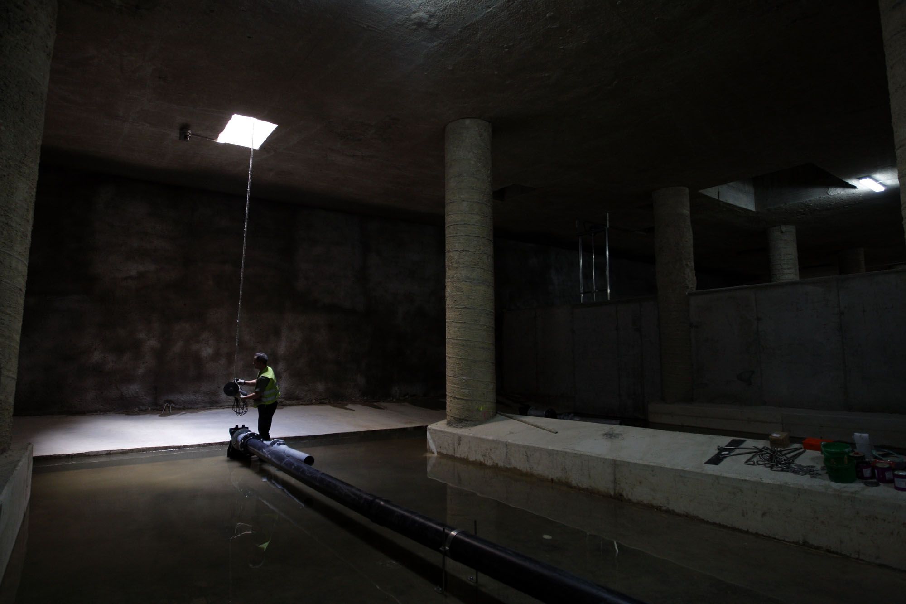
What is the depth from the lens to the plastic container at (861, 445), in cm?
444.9
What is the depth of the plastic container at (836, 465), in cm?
416.4
